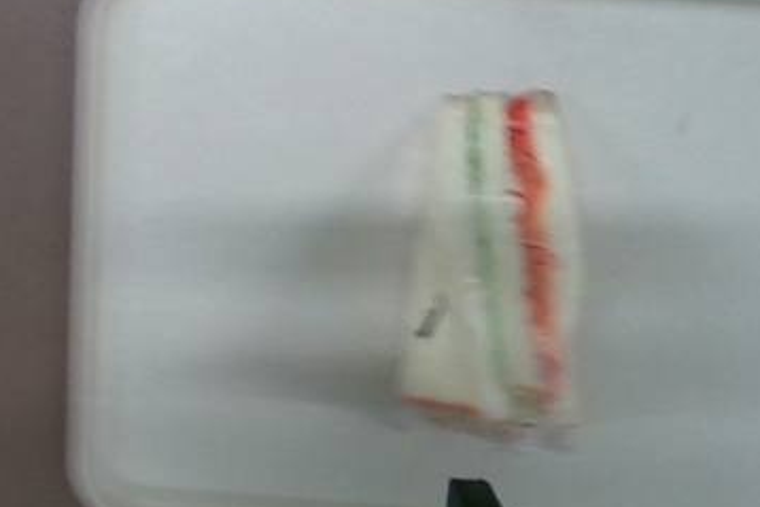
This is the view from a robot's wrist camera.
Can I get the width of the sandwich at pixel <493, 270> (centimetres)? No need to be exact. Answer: Side to side, the width of the sandwich at pixel <493, 270> is about 7cm.
